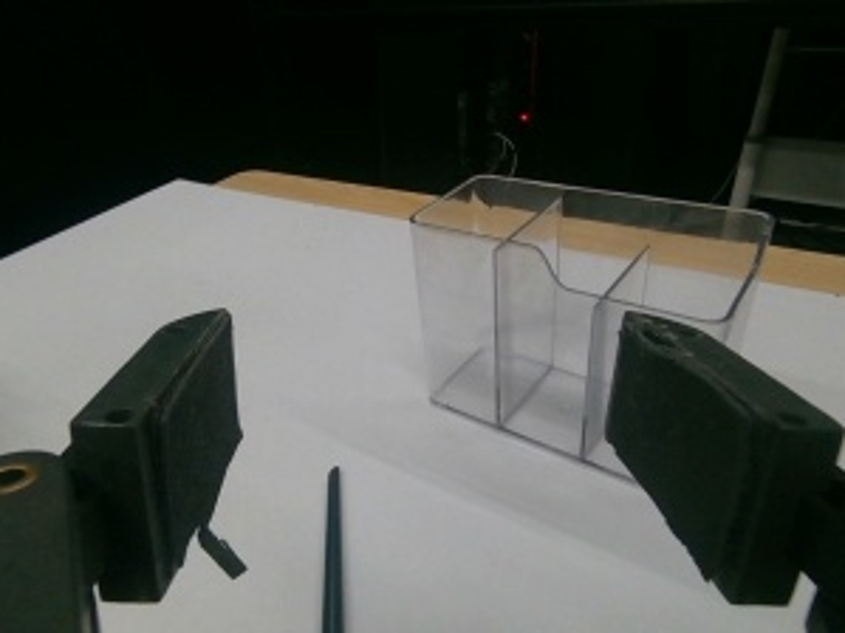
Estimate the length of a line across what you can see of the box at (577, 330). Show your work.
Real size ≈ 11.5 cm
Edge pixels: (561, 450), (597, 190)
Size in pixels = √((597 - 561)² + (450 - 190)²) = 262 px
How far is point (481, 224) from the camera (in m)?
0.299
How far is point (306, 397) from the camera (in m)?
0.335
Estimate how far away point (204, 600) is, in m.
0.237
